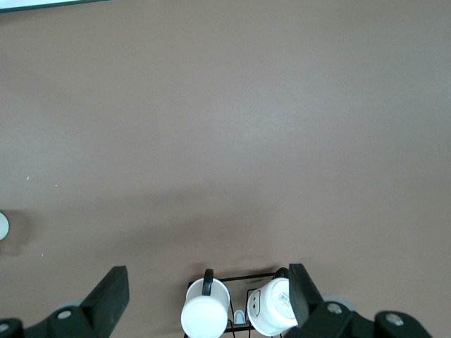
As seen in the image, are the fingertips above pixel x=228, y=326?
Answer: Yes.
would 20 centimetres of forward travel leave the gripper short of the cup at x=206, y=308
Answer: Yes.
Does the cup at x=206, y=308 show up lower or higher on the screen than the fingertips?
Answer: Lower.
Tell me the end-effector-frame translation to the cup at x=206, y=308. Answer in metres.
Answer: Left: 0.027 metres, then down: 0.251 metres, then forward: 0.340 metres.
